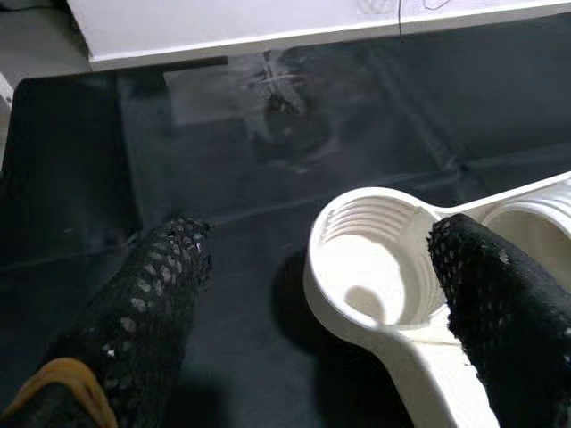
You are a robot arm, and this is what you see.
The range from the camera to the socket at <370, 272> is 8.7 in.
In the real scene, the socket at <370, 272> and the point at <31, 83> are separated by 12.4 in, point to point.
The photo places the point at <134, 96> at a depth of 11.8 in.
From the camera, the point at <300, 78> is more distant than the point at <478, 360> by 10.0 in.
From where the picture was taken, the point at <166, 260> is about 3.0 in away.
